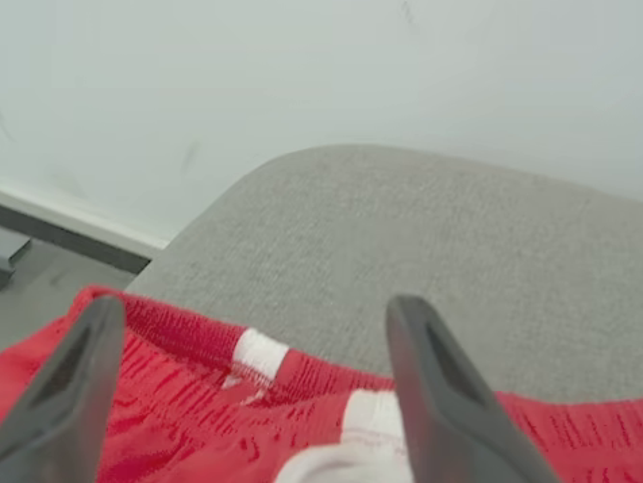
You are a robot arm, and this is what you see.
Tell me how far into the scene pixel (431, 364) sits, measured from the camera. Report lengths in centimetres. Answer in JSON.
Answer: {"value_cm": 9.1}
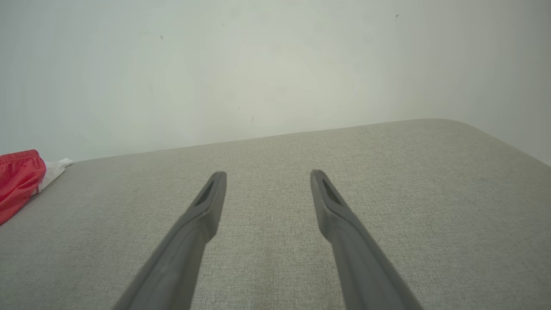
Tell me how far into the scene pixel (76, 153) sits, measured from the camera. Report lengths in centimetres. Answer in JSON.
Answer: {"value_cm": 72.3}
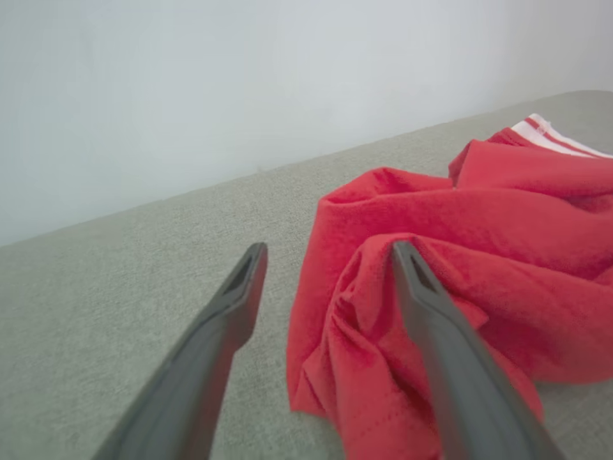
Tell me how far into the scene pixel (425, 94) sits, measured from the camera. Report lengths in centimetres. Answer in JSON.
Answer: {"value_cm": 52.5}
